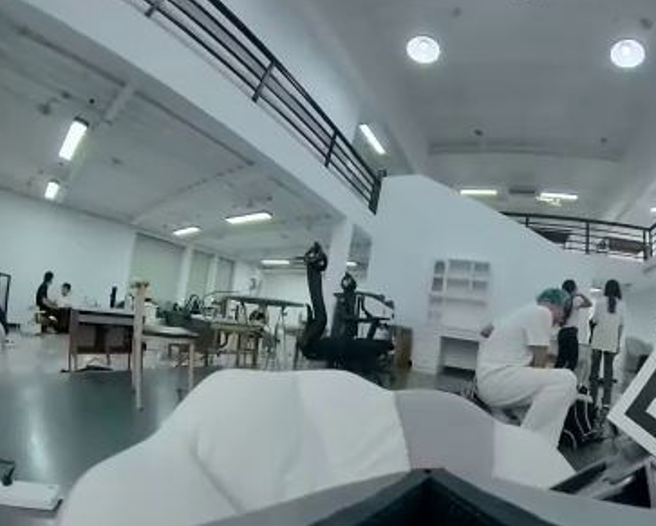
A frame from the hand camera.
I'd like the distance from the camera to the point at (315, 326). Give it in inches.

~77 inches

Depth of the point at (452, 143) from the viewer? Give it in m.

~7.16 meters

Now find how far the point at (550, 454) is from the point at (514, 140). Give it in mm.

~7953 millimeters

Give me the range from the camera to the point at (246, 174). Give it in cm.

~433 centimeters

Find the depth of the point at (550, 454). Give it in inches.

~16 inches

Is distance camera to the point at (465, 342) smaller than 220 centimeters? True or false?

false

